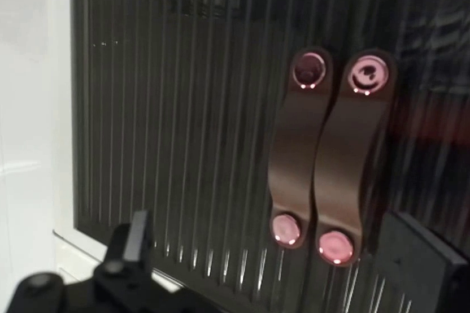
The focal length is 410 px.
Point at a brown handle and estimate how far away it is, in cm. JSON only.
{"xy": [358, 116], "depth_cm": 17.0}
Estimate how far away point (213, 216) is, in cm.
24.7
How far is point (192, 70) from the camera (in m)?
0.24
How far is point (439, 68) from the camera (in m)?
0.17
